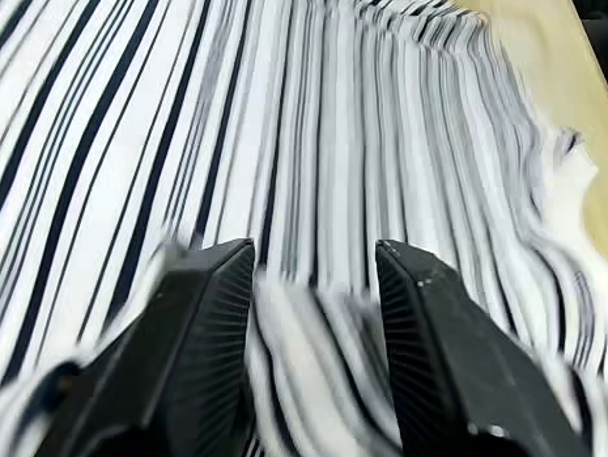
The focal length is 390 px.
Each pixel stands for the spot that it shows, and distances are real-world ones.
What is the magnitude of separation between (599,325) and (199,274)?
0.150 meters

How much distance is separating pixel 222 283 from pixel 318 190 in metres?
0.069

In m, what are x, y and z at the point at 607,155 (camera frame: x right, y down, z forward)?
(0.181, -0.044, 0.226)

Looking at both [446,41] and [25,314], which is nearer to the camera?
[25,314]

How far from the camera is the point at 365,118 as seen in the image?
16.6 centimetres

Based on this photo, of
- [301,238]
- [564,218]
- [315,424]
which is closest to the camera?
[315,424]

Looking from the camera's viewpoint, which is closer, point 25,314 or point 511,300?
point 25,314

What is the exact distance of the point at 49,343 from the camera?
94mm

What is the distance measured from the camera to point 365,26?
198 millimetres

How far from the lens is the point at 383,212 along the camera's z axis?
0.467 ft

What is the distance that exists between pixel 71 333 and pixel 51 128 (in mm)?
60

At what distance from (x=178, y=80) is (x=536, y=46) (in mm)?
251

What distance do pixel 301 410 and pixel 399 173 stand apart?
98 mm

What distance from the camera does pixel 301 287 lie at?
0.117m

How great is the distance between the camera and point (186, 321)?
0.211 ft

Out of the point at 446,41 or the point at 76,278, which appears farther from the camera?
the point at 446,41

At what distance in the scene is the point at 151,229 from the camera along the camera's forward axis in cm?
11.5

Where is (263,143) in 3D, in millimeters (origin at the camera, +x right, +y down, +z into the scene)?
(-14, -30, 142)

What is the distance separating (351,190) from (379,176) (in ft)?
0.052

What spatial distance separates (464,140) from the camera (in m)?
0.179

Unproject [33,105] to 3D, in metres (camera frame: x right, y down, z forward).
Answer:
(-0.079, -0.036, 0.120)

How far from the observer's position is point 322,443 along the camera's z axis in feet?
0.289

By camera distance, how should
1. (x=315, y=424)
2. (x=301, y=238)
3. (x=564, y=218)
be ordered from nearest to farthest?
1. (x=315, y=424)
2. (x=301, y=238)
3. (x=564, y=218)
